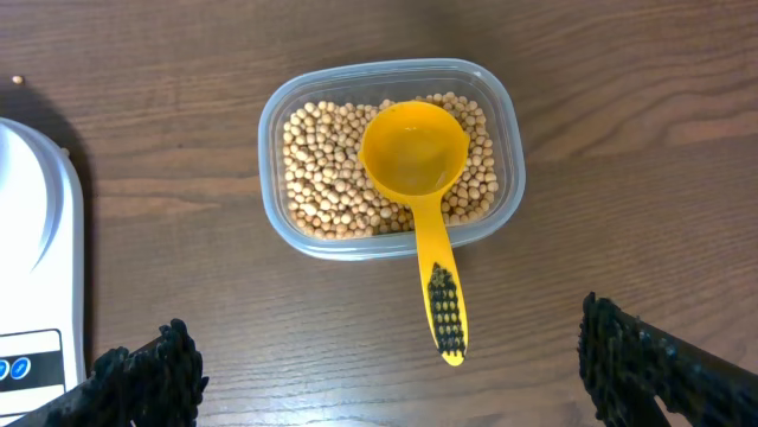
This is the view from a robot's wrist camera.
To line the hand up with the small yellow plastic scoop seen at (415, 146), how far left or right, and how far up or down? right by 2.5cm / up by 0.5cm
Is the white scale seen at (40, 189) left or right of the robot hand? left
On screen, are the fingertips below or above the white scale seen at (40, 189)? below
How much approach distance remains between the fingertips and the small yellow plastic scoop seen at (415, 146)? ~17.5cm
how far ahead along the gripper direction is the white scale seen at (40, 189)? ~17.2cm
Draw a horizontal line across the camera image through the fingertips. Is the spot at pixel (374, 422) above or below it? below
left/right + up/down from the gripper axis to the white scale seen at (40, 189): left by 23.2cm / down by 2.4cm
